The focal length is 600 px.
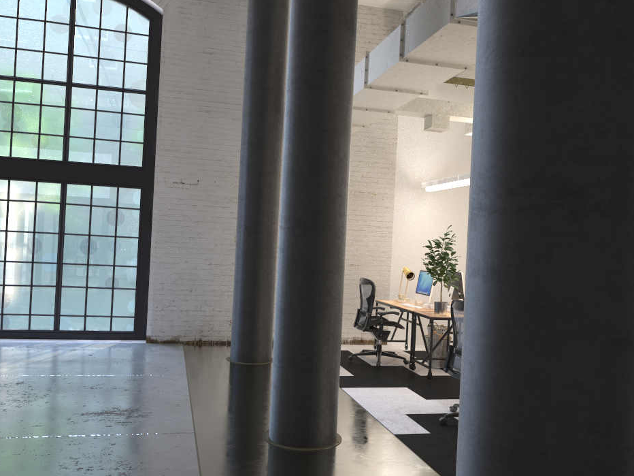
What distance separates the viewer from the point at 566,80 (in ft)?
4.90

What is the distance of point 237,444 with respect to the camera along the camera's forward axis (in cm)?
447

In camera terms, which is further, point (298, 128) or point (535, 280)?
point (298, 128)

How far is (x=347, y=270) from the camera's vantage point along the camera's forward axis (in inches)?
363

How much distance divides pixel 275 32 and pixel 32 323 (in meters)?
5.20

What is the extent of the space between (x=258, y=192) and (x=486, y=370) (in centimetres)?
606

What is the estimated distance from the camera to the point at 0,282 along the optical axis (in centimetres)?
837

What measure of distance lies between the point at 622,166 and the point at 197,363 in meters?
6.43

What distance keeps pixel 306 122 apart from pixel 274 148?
10.2 ft

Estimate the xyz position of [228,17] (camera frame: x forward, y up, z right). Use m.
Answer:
(8.80, 3.21, -1.29)

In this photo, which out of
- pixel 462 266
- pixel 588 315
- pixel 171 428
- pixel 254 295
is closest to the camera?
pixel 588 315

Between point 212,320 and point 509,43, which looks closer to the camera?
point 509,43

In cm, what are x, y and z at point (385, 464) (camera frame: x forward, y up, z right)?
(421, -158, 48)

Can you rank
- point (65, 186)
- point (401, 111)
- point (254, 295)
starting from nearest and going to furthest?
1. point (401, 111)
2. point (254, 295)
3. point (65, 186)

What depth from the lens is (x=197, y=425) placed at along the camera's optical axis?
16.0ft

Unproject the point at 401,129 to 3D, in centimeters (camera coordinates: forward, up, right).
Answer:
(944, 170, 132)

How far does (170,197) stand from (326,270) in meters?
4.72

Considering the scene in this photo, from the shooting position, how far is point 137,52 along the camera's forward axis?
8.80 meters

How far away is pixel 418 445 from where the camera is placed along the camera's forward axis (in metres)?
4.65

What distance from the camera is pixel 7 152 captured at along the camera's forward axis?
8.39m

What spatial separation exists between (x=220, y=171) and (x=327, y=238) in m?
4.64

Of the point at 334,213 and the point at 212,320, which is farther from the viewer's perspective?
the point at 212,320

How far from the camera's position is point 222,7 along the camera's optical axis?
346 inches
